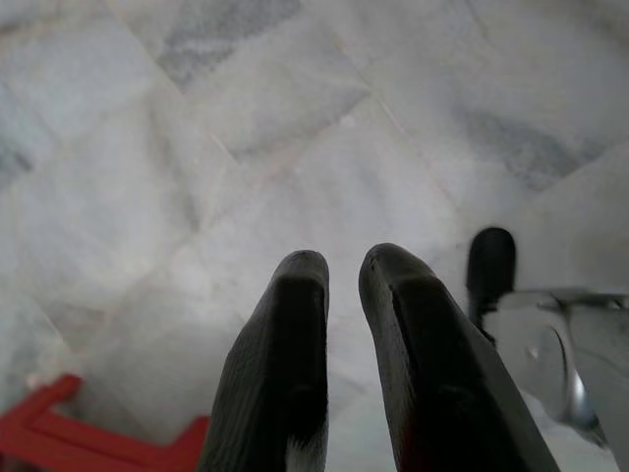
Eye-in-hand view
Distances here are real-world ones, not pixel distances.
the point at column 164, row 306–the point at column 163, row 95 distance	38 centimetres.
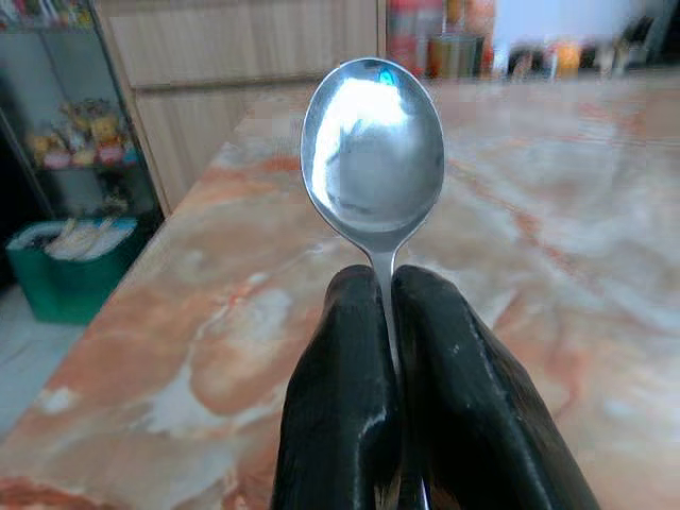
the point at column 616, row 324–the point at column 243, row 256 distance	26 centimetres.
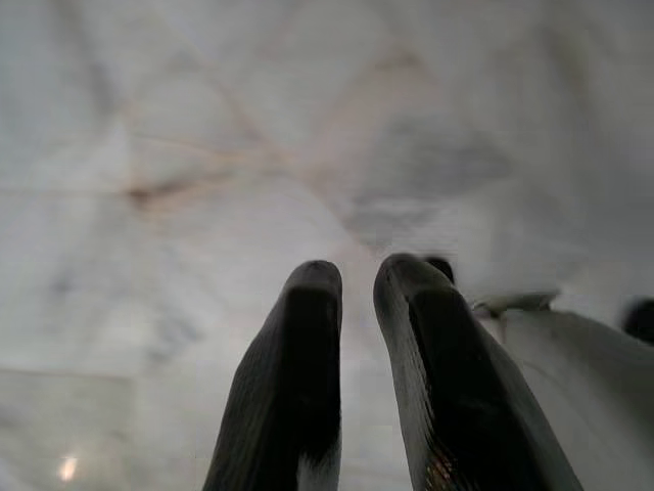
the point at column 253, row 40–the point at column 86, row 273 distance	54 centimetres.
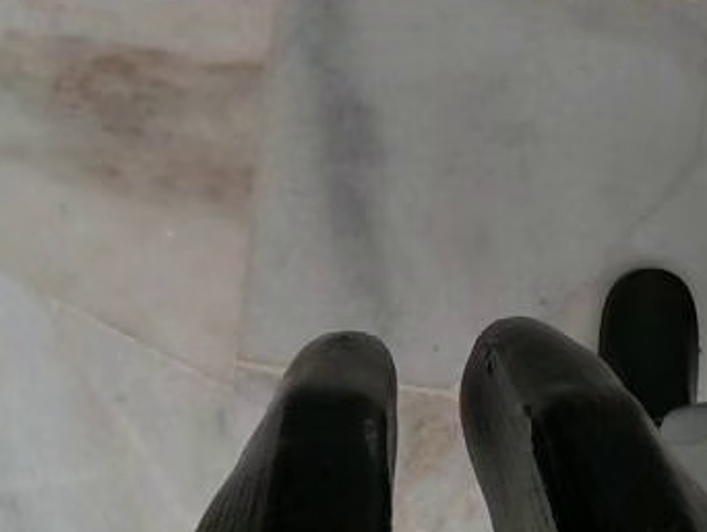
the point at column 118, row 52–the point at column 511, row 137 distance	34 centimetres.
